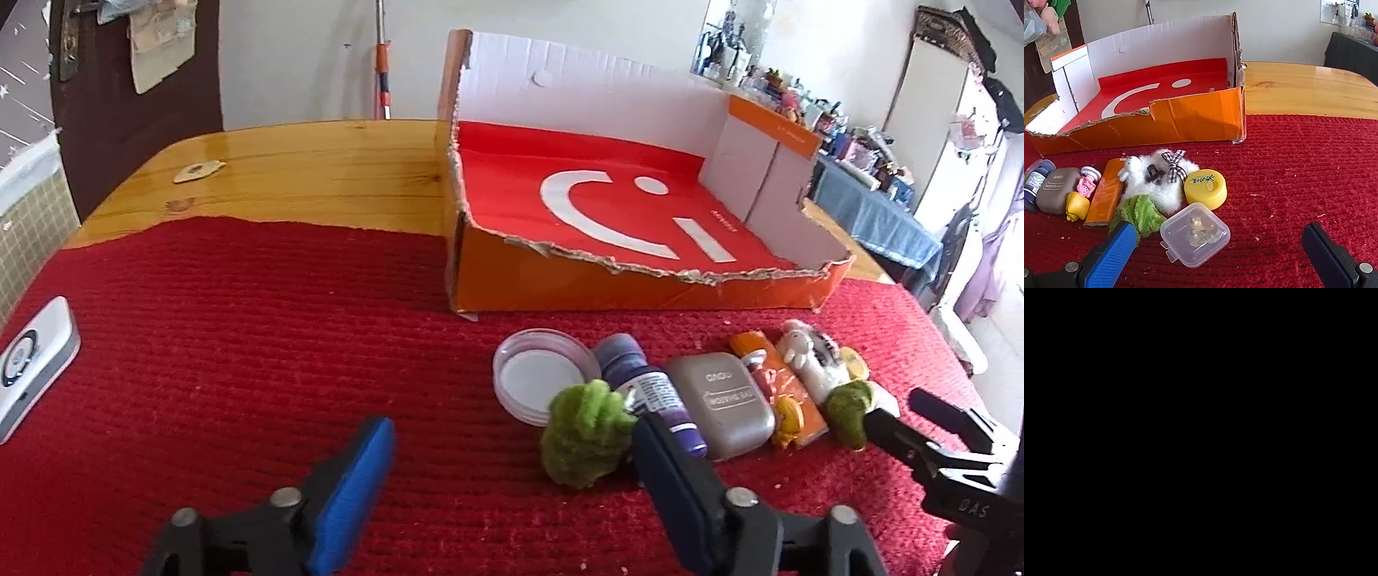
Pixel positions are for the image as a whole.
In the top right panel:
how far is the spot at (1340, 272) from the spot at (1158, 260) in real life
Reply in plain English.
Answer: The spot at (1340, 272) lies at a distance from the spot at (1158, 260) of about 10.6 cm.
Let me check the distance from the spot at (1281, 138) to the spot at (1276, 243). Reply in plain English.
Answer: A string stretched from the spot at (1281, 138) to the spot at (1276, 243) would measure 11.4 cm.
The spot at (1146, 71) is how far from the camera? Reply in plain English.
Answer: The image puts the spot at (1146, 71) at a depth of 40.5 cm.
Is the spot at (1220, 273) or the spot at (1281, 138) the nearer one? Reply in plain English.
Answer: When the spot at (1220, 273) and the spot at (1281, 138) are compared by distance to the camera, the closer is the spot at (1220, 273).
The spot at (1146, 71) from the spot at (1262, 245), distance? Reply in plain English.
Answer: The straight-line distance between the spot at (1146, 71) and the spot at (1262, 245) is 39.8 cm.
